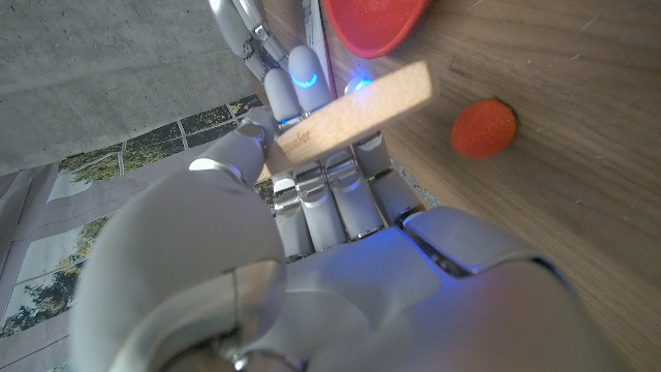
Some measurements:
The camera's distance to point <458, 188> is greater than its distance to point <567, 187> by 3.2 inches.
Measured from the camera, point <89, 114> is 31.5 inches away.
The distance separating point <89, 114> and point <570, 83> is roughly 46.7 inches.
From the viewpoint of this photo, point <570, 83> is 5.8 inches away.
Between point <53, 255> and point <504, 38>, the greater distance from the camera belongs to point <53, 255>.
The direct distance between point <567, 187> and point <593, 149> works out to 1.1 inches.
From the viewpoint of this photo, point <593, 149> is 5.8 inches away.
